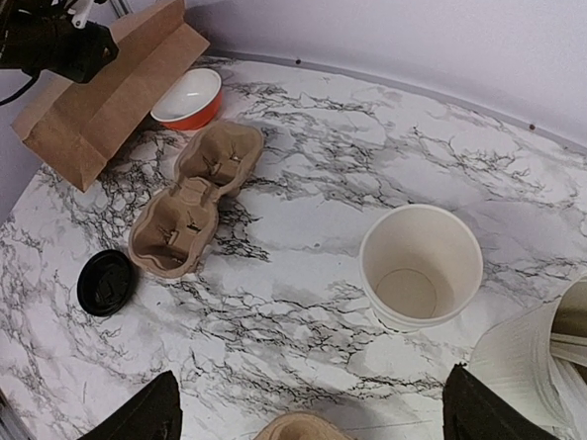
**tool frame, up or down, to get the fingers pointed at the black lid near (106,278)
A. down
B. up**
A. down

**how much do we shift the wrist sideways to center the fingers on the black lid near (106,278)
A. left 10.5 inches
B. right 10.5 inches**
A. left 10.5 inches

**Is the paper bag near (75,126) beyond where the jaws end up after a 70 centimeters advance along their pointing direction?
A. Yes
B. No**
B. No

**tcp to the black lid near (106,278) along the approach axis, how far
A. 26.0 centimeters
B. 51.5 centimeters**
A. 26.0 centimeters

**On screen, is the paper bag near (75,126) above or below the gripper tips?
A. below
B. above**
B. above

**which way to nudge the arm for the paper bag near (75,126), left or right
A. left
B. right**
A. left

